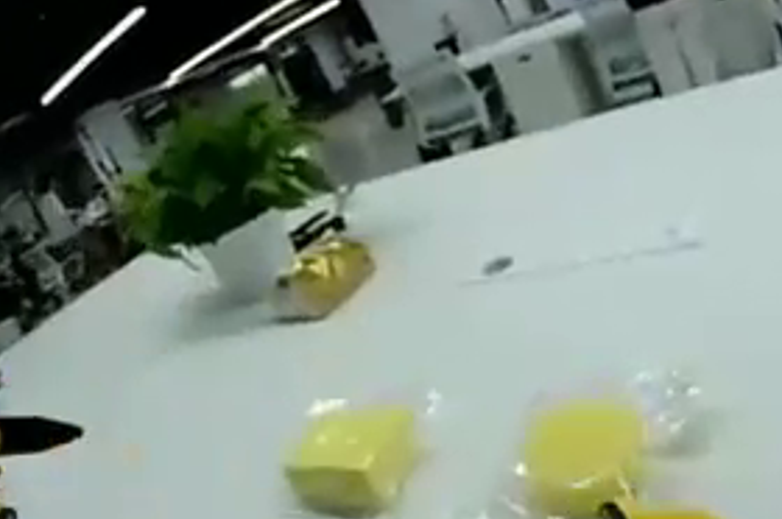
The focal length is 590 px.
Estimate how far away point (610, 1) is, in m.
2.54
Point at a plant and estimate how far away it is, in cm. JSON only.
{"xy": [230, 166], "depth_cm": 91.4}
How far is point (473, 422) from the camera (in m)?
0.44
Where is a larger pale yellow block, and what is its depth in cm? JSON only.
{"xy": [347, 467], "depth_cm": 39.3}
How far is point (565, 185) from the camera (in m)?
0.80
